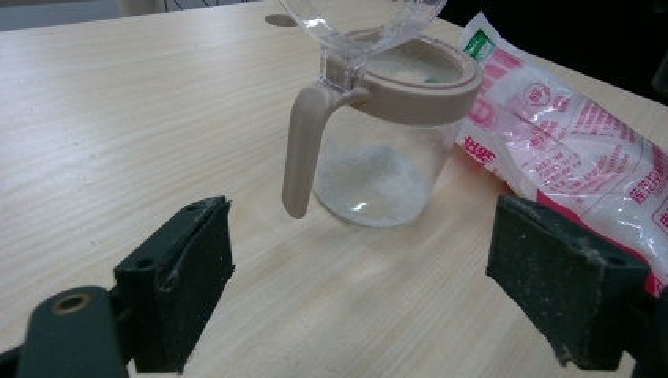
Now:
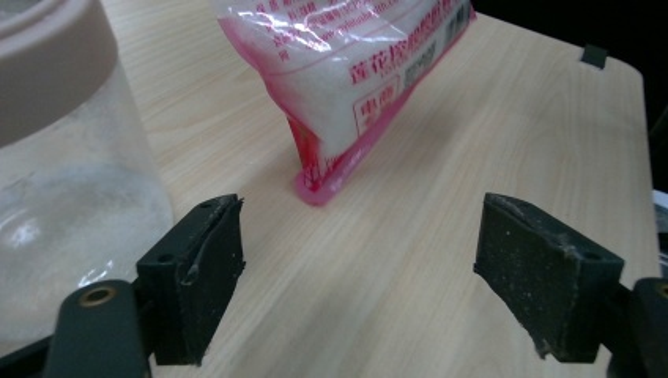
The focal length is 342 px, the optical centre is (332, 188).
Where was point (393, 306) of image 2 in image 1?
hidden
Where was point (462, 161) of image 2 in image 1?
hidden
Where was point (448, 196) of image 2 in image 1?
hidden
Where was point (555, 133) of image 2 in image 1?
out of view
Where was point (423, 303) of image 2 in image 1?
hidden
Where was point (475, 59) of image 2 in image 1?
hidden
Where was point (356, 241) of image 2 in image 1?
hidden
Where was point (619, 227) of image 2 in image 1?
out of view
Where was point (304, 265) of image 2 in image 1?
hidden
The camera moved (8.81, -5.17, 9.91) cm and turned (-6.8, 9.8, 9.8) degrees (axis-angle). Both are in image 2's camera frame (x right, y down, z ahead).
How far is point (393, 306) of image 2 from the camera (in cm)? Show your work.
In image 1: hidden, so can't triangulate
Depth ≈ 13.5 cm
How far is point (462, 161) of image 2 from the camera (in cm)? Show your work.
In image 1: hidden, so can't triangulate
Depth ≈ 20.3 cm
